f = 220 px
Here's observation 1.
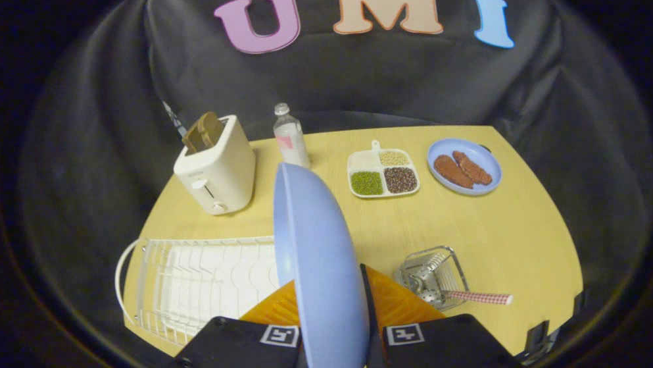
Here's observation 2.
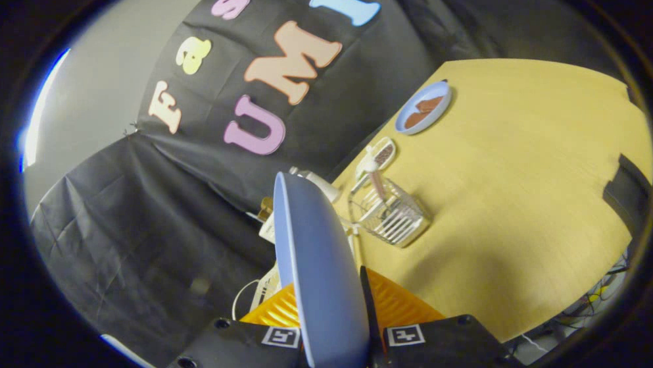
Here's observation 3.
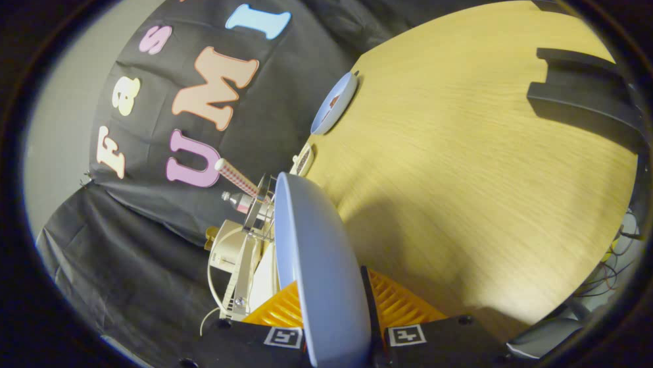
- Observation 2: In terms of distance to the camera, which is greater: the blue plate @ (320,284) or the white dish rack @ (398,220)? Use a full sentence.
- Of the blue plate @ (320,284) and the white dish rack @ (398,220), the one with the larger depth is the white dish rack.
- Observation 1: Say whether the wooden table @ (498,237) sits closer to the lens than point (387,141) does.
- Yes.
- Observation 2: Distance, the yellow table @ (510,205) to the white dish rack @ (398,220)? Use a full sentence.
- A straight line from the yellow table @ (510,205) to the white dish rack @ (398,220) would be 0.172 m long.
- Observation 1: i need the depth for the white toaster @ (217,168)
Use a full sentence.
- The camera is separated from the white toaster @ (217,168) by 0.388 m.
